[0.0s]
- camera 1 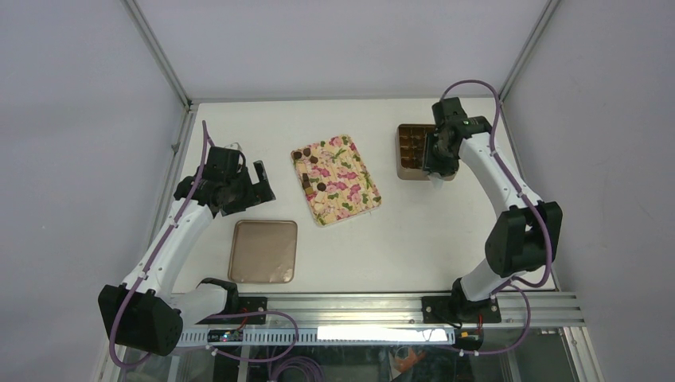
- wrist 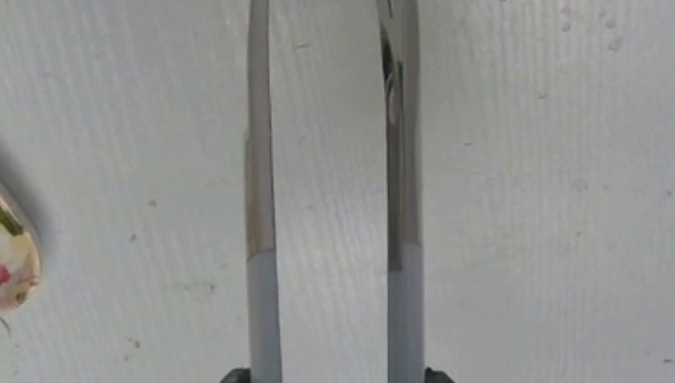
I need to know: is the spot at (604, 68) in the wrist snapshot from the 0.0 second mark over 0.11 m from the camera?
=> Yep
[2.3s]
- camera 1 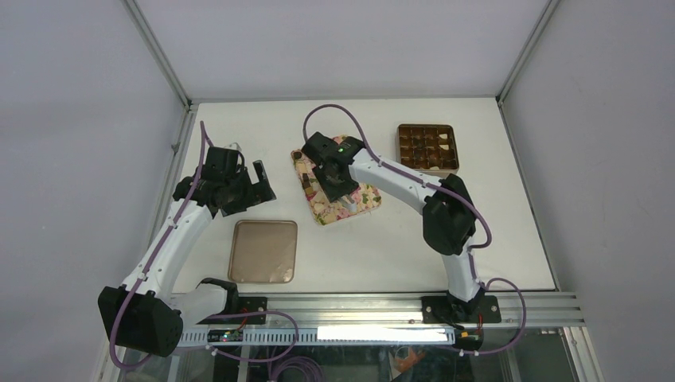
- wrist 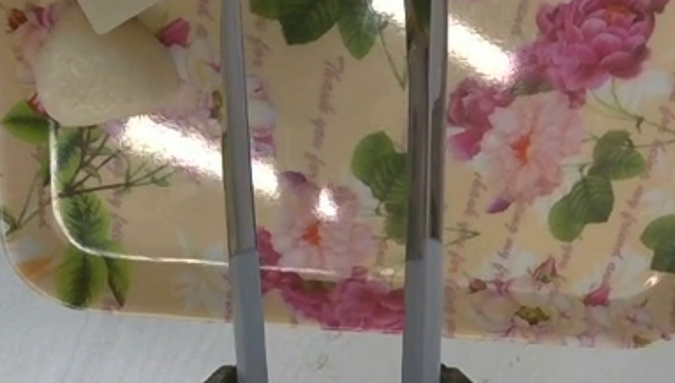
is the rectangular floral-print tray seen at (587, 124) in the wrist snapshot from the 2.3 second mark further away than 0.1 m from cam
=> Yep
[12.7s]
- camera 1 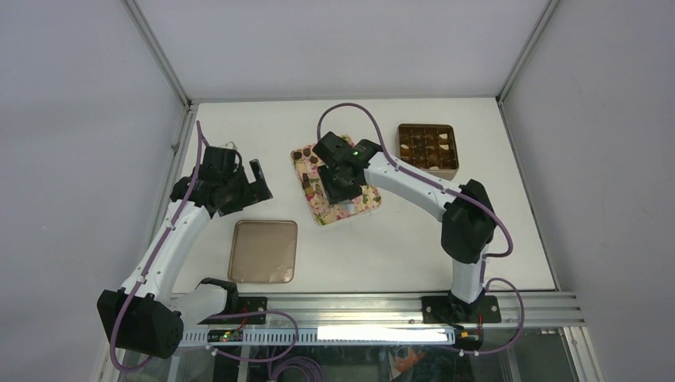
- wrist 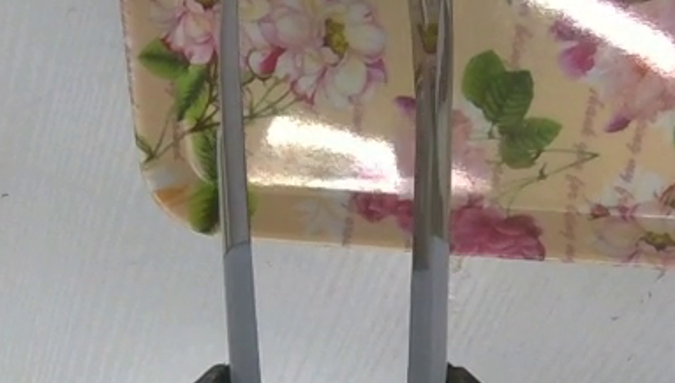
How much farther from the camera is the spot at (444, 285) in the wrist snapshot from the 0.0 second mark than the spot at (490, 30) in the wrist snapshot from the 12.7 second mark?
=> 0.070 m
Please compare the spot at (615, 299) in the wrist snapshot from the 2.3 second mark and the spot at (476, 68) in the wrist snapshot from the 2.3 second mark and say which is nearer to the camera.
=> The spot at (476, 68) in the wrist snapshot from the 2.3 second mark
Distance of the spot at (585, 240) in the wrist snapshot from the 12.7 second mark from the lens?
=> 0.229 m
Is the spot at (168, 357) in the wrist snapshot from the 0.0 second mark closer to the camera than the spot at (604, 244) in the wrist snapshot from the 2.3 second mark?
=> Nope
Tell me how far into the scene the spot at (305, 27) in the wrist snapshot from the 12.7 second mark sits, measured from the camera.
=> 0.224 m
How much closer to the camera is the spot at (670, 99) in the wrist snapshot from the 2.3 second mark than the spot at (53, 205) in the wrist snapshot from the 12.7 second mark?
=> 0.037 m
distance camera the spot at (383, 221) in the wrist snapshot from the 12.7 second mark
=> 0.237 m
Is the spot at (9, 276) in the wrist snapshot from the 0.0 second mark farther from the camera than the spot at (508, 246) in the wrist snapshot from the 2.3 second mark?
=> Yep
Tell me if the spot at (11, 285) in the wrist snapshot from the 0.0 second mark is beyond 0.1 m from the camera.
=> Yep
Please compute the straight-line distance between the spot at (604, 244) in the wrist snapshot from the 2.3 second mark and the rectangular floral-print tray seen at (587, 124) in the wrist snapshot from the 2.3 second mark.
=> 0.041 m
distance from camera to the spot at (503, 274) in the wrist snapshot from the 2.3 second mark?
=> 0.240 m
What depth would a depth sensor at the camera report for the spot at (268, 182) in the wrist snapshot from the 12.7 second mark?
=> 0.243 m
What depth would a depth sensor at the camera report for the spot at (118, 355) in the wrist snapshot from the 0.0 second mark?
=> 0.309 m
